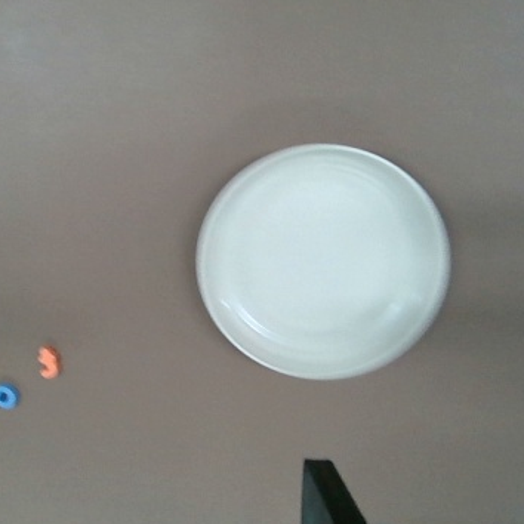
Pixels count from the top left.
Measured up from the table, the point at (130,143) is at 0.000 m.
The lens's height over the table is 0.489 m.
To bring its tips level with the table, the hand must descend 0.351 m.
